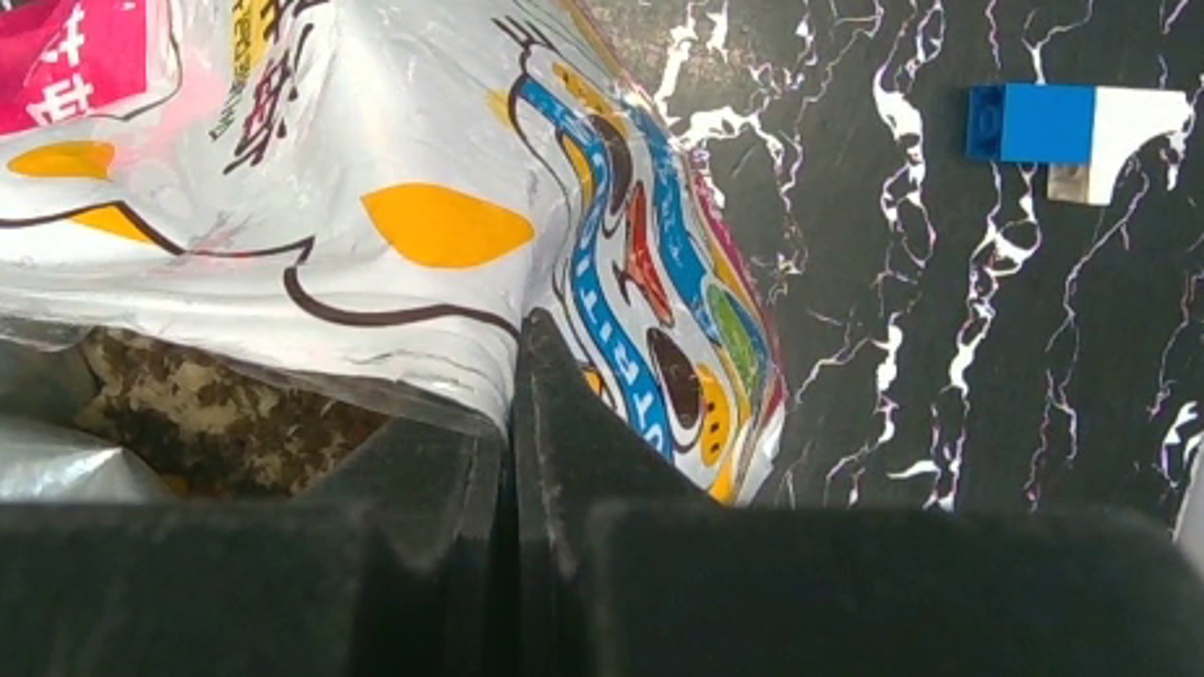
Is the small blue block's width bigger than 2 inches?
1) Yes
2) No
2)
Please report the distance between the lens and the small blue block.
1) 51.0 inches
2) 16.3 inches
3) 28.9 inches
2)
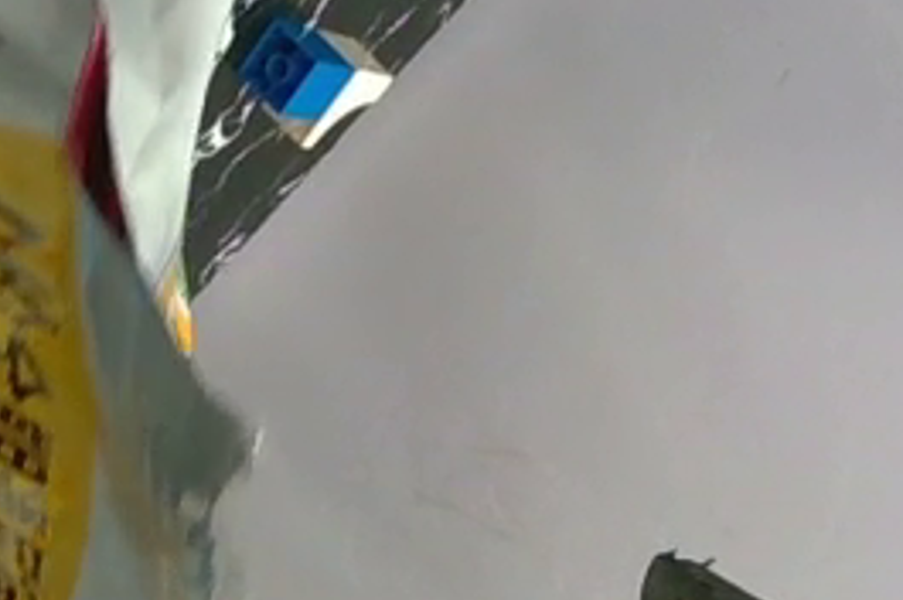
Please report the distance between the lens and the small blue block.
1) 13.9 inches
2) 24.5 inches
2)
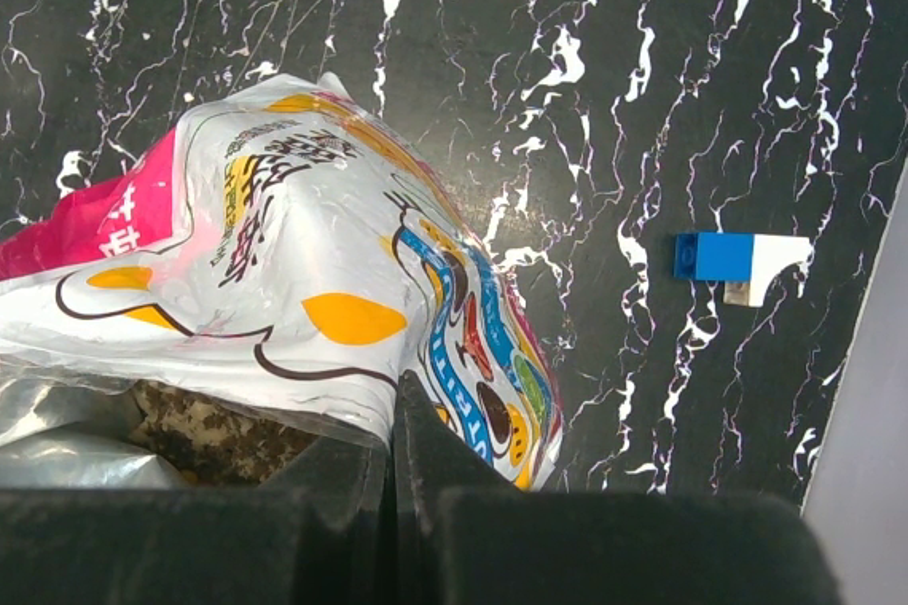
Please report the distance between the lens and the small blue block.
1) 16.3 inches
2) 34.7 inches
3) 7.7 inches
1)
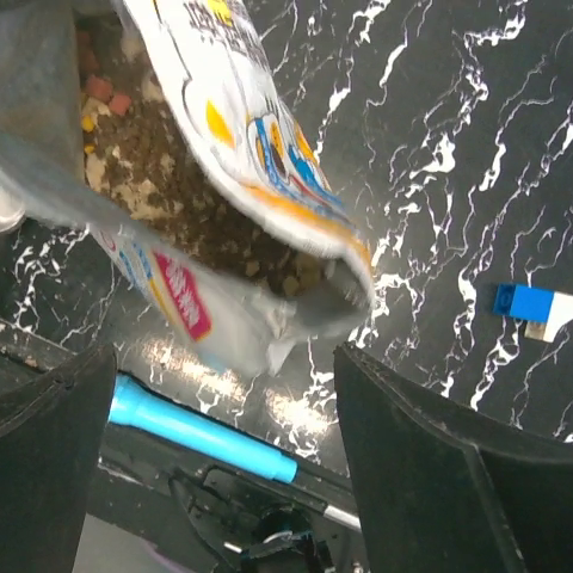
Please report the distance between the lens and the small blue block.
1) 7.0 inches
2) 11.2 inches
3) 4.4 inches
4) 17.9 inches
4)
